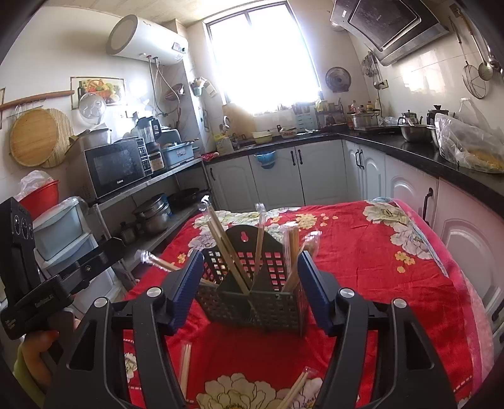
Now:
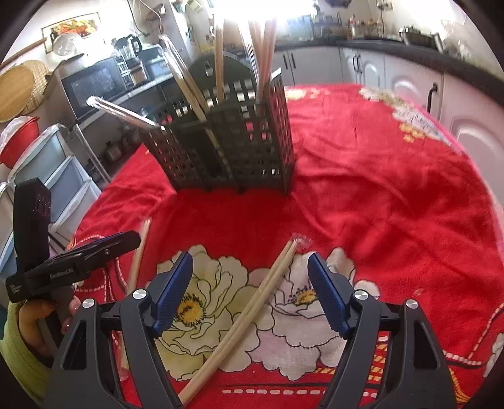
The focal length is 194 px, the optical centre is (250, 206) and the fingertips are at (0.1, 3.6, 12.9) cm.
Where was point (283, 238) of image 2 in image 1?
[298, 369]
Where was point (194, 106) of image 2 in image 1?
[230, 265]
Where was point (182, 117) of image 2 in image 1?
[224, 281]
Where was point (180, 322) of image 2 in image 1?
out of view
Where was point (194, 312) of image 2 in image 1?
out of view
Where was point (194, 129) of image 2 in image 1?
[236, 296]
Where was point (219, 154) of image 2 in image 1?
[254, 312]
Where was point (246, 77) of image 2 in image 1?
[276, 251]
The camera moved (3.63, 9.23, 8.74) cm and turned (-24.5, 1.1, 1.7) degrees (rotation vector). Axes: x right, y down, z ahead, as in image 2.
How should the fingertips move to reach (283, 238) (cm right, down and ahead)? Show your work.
Same point in image 1: (298, 369)
Lens distortion: too large to triangulate
Estimated depth ≈ 17.1 cm
Right of the camera = (x - centre x) · depth / focal length = (283 - 250) · 17.1 / 194 = 2.9 cm
Down from the camera = (y - centre y) · depth / focal length = (238 - 206) · 17.1 / 194 = 2.8 cm
From the fingertips = (right, down, depth) - fingertips = (2.9, 2.8, 17.1) - (0.1, 3.6, 12.9) = (2.8, -0.8, 4.2) cm
Is that point where the fingertips would close? no
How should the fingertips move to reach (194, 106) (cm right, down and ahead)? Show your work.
Same point in image 1: (230, 265)
Lens distortion: too large to triangulate
Estimated depth ≈ 20.7 cm
Right of the camera ≈ -6.9 cm
Down from the camera ≈ -12.3 cm
From the fingertips = (right, down, depth) - fingertips = (-6.9, -12.3, 20.7) - (0.1, 3.6, 12.9) = (-7.0, -15.9, 7.8) cm
Is that point where the fingertips would close? no
